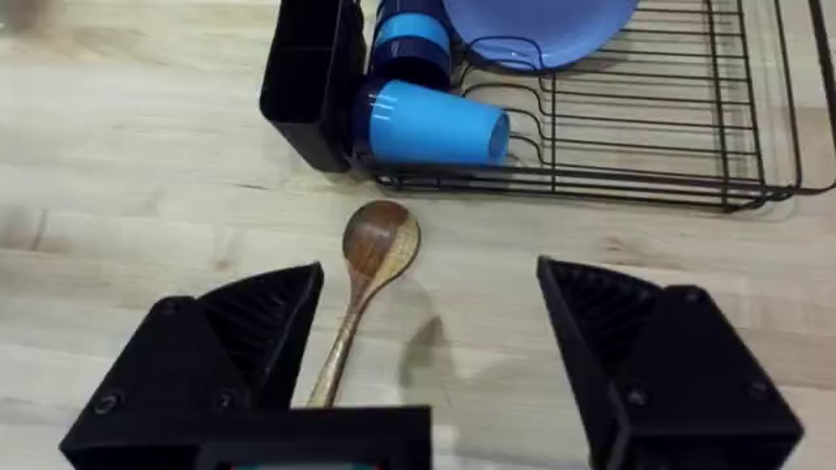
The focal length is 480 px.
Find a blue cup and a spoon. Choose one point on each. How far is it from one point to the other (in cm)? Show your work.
Blue cup: at (419, 125), depth ≈ 38.7 cm
Spoon: at (382, 236), depth ≈ 44.5 cm
Difference across the image ≈ 9.8 cm
Depth difference = 44.5 − 38.7 = 5.8 cm
Distance = √(difference across the image² + depth difference²) = √(9.8² + 5.8²) = 11.4 cm
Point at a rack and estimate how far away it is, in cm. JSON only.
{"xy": [674, 123], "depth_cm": 47.7}
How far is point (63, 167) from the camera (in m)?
0.51
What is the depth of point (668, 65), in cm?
49.9
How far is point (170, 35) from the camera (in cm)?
55.6
